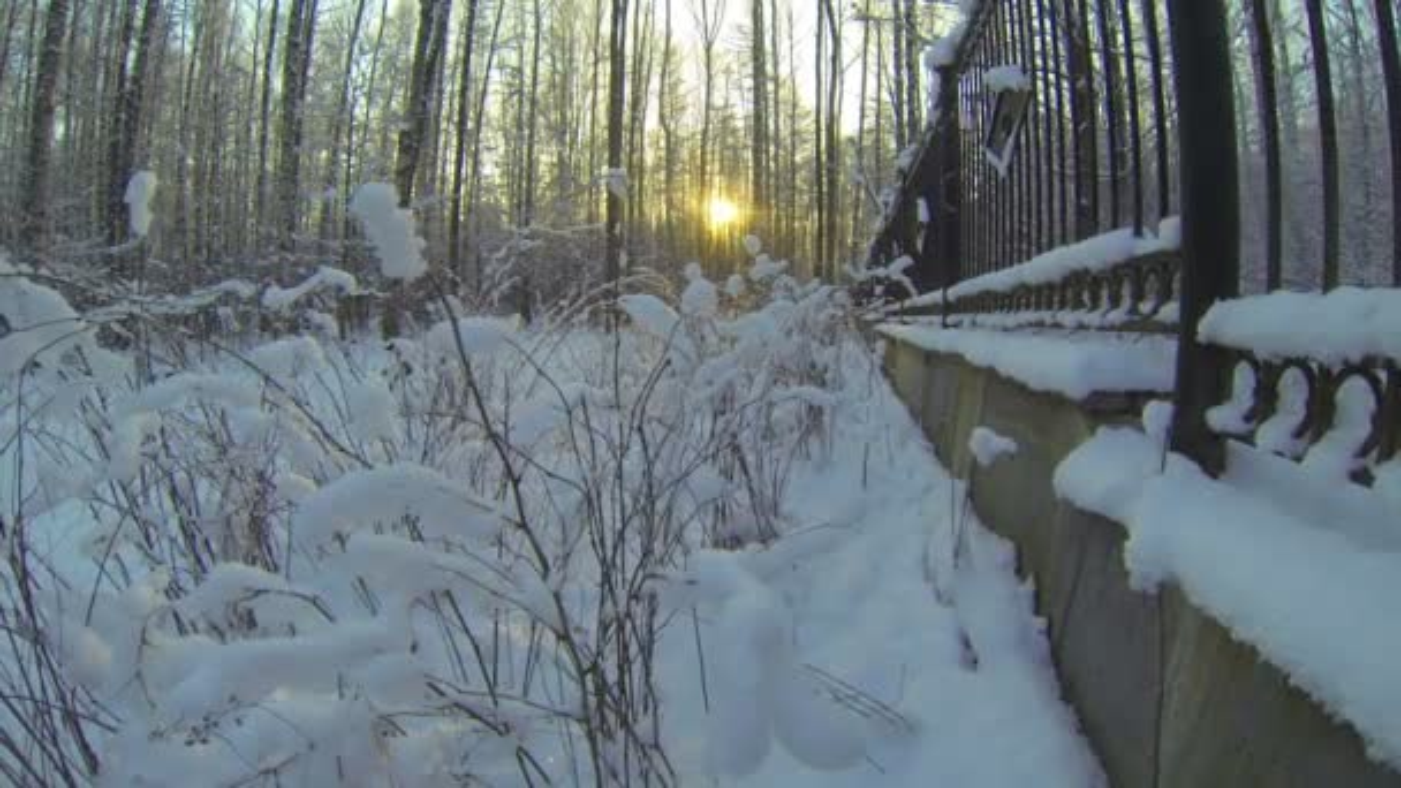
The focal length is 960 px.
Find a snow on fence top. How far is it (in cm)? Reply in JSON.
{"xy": [1063, 263], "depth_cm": 275.0}
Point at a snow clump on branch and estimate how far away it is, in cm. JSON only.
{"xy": [390, 231], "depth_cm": 142.2}
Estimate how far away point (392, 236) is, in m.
1.423
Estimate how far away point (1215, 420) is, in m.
1.690
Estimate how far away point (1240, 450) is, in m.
1.695
